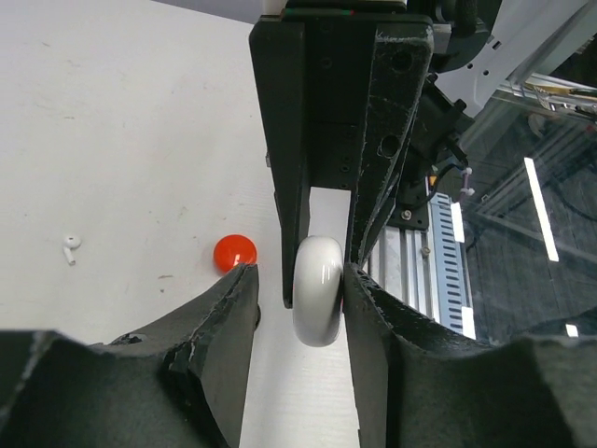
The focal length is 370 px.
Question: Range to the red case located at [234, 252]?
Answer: It's about 16 in away.

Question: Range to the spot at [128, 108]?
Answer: It's about 20 in away.

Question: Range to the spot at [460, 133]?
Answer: It's about 17 in away.

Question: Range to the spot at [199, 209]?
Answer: It's about 18 in away.

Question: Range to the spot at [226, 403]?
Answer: It's about 3 in away.

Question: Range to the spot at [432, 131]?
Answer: It's about 17 in away.

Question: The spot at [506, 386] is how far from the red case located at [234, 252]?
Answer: My estimate is 15 in.

